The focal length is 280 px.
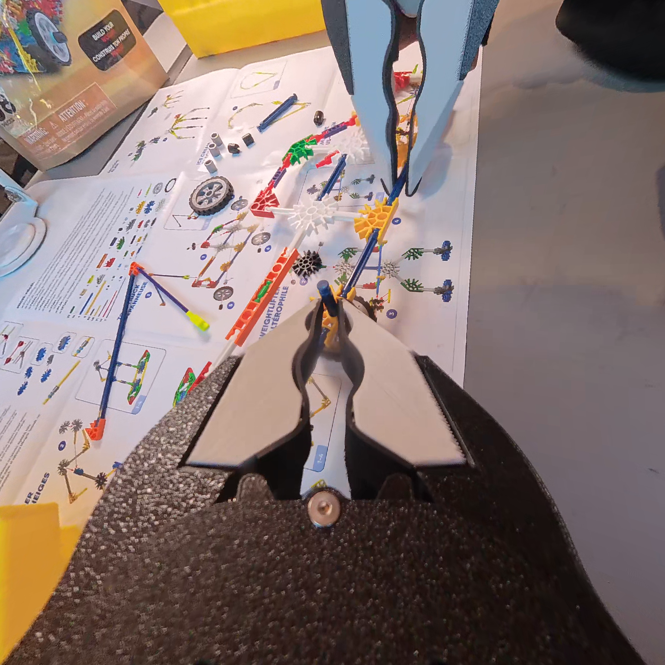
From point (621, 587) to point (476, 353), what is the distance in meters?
0.107

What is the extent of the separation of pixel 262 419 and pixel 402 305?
0.133m

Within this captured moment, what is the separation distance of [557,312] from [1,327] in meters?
0.480

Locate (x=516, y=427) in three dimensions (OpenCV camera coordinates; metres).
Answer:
(0.093, 0.048, 0.141)

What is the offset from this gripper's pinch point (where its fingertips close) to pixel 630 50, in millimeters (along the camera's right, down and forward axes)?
(205, -180, 40)

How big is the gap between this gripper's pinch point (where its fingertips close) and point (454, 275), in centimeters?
8.7

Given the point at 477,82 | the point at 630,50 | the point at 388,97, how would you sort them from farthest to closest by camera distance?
1. the point at 477,82
2. the point at 630,50
3. the point at 388,97

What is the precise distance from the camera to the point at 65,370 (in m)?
0.237

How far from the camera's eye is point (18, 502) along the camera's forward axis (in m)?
0.198

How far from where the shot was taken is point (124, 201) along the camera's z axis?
12.46 inches

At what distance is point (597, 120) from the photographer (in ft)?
0.647

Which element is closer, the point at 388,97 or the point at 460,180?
the point at 388,97

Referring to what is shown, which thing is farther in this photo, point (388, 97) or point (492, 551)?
point (388, 97)

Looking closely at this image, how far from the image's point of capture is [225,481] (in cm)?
6.0

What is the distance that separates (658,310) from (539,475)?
10.7cm

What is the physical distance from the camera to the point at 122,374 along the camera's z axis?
22.0 centimetres

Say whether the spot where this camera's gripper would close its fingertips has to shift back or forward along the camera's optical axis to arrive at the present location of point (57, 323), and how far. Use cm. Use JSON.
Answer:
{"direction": "forward", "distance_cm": 11.2}

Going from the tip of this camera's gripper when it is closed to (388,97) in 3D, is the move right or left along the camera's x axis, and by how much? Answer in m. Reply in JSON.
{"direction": "right", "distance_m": 0.033}

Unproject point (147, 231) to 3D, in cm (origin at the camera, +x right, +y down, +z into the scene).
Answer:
(-18.8, -10.3, 28.4)

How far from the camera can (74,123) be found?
1.215 ft

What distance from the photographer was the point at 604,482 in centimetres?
12.5

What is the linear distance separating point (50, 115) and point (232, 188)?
1.001 ft

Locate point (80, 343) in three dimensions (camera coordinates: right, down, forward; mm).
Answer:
(-223, 10, 246)

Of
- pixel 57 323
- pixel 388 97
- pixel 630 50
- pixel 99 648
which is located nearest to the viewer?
pixel 99 648

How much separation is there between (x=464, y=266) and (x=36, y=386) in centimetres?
35.5

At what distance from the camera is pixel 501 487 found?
0.196 feet

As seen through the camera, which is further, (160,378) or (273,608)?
(160,378)
